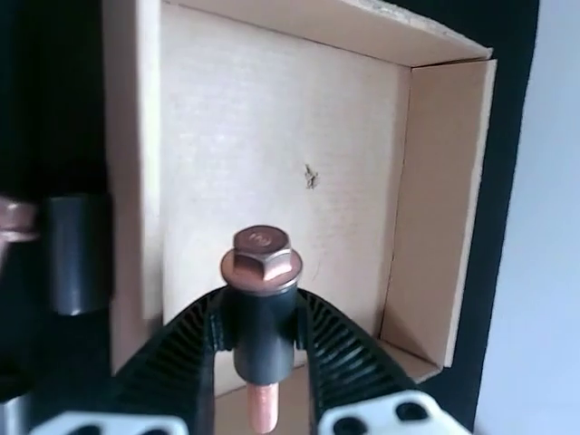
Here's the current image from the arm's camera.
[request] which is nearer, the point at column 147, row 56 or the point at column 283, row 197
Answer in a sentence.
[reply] In this photo, of the point at column 147, row 56 and the point at column 283, row 197, the one closer to the camera is the point at column 147, row 56.
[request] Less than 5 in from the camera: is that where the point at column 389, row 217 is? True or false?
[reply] False.
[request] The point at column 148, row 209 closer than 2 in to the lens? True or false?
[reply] False.
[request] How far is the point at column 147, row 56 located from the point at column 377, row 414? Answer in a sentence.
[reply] A straight line from the point at column 147, row 56 to the point at column 377, row 414 would be 3.9 in long.
